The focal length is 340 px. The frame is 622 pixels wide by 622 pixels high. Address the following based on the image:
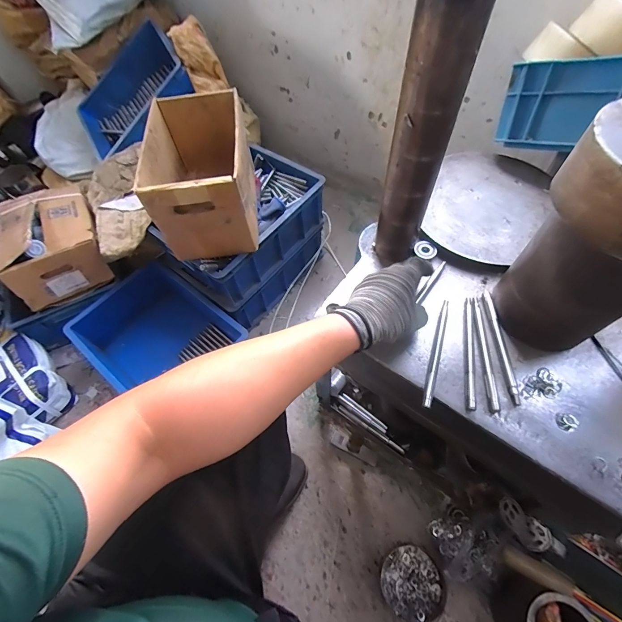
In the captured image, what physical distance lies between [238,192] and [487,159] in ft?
1.538

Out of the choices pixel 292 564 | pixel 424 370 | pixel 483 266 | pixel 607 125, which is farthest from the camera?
pixel 292 564

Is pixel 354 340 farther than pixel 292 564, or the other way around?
pixel 292 564

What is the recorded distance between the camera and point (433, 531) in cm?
70.5

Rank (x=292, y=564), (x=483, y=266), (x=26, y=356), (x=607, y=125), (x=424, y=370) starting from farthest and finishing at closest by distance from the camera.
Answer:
(x=26, y=356) > (x=292, y=564) > (x=483, y=266) > (x=424, y=370) > (x=607, y=125)

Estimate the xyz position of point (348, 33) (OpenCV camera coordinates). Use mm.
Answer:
(101, -752, 912)

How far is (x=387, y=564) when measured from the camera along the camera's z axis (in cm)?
69.2

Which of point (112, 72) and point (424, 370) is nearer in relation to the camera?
point (424, 370)

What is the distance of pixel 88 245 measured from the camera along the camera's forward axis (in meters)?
0.831

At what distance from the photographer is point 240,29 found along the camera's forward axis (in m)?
1.119

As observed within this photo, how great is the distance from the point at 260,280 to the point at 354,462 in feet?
1.673

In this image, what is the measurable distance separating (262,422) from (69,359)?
90.0cm

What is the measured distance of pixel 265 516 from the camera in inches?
17.10

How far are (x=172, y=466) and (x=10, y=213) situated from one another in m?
1.010

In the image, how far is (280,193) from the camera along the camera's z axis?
93.0cm

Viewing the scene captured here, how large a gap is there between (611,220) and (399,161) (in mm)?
216

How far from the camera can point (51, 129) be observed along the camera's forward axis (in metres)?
1.200

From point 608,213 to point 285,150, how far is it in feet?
4.055

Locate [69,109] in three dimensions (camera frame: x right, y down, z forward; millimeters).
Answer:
(-882, -737, 1230)

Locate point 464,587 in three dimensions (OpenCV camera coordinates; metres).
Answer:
(0.308, 0.556, 0.677)

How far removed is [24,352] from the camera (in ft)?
2.806

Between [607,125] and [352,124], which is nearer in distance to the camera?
[607,125]

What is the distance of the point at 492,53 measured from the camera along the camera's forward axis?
77.0 centimetres
